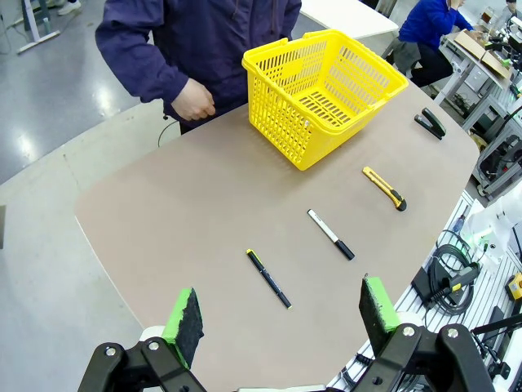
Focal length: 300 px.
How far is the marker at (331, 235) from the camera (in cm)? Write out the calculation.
Physical size ≈ 13.7 cm
Edges: (308, 210), (352, 258)
Size in the image = √((352 − 308)² + (258 − 210)²) = 65 px
Distance from the camera = focal length × physical size / size in the image = 300 × 13.7 / 65 = 63.2 cm
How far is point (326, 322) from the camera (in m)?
0.512
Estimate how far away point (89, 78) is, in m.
1.908
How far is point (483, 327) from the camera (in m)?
0.576
